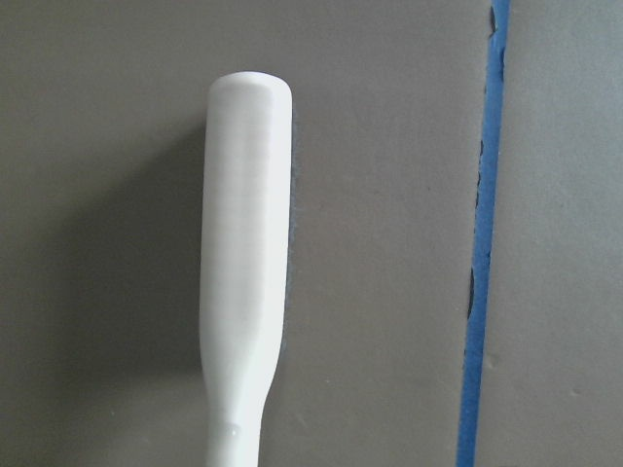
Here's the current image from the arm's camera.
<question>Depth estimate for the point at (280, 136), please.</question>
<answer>8.2 inches</answer>
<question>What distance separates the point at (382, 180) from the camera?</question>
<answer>10.1 inches</answer>
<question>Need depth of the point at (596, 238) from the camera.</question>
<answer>9.9 inches</answer>
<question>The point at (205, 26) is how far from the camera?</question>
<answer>10.3 inches</answer>
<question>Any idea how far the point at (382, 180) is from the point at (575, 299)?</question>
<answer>5.0 inches</answer>
